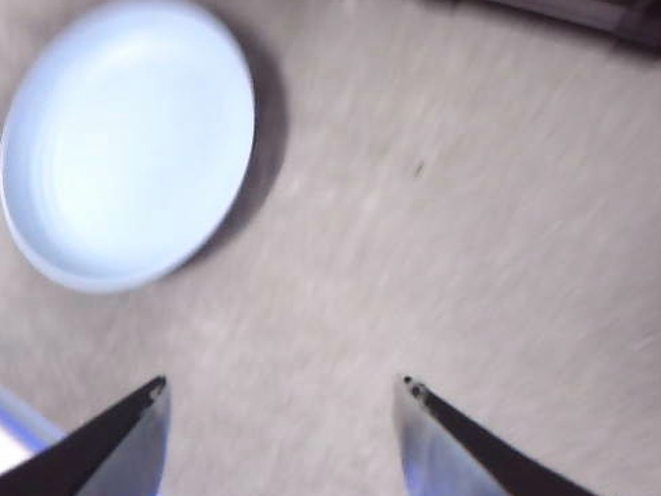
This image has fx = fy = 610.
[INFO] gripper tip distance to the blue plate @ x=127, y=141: 343 mm
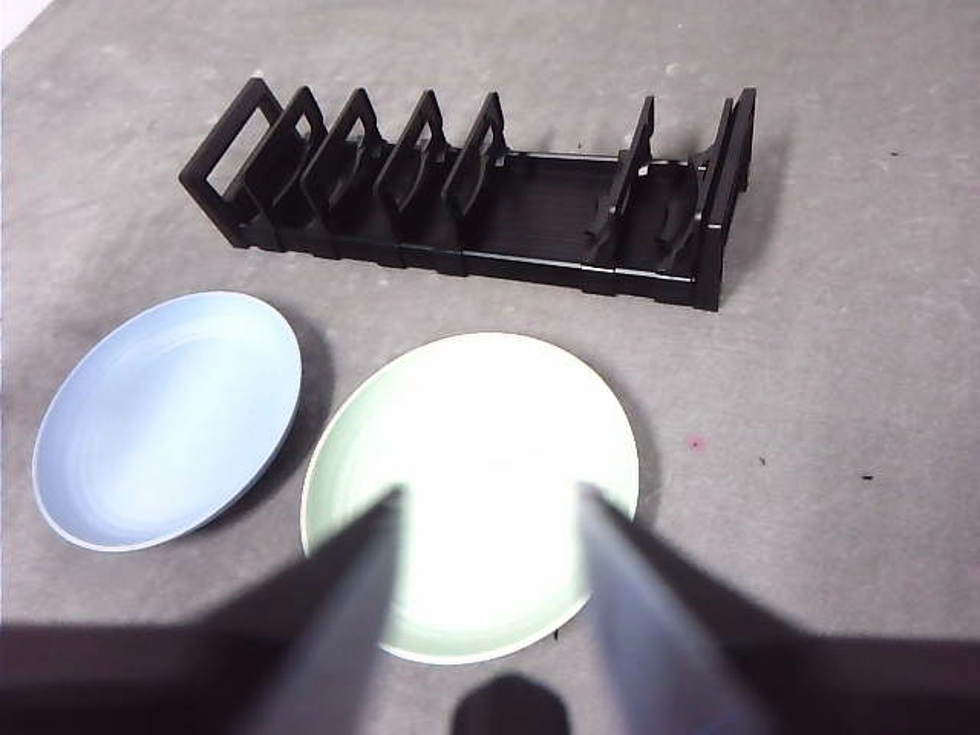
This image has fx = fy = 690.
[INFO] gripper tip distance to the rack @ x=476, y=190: 415 mm
